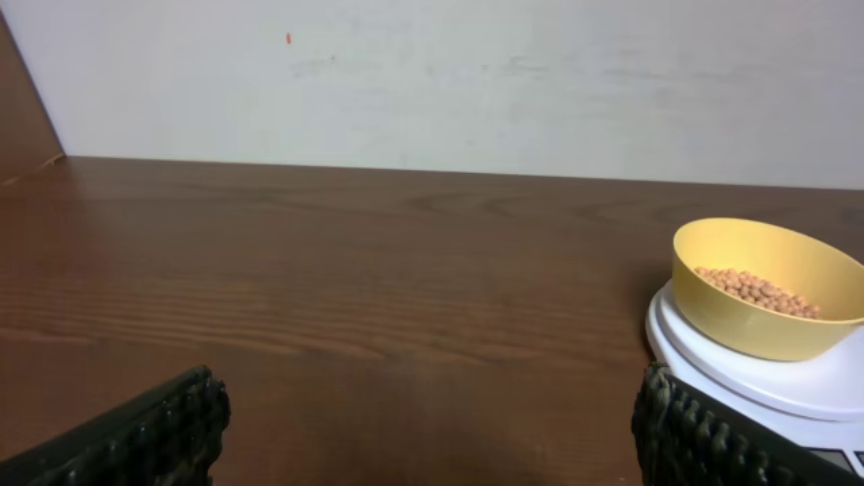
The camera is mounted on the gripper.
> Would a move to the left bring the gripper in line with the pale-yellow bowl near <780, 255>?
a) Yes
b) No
b
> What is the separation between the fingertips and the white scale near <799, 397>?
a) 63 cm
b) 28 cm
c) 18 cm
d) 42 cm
b
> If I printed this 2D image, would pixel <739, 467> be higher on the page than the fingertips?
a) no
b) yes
a
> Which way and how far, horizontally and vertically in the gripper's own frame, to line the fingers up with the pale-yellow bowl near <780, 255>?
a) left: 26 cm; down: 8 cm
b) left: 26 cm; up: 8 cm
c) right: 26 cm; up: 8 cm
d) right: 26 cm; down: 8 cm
d
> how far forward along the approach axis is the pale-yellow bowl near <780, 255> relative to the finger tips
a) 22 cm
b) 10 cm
a
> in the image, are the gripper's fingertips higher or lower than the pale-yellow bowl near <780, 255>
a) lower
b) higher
a
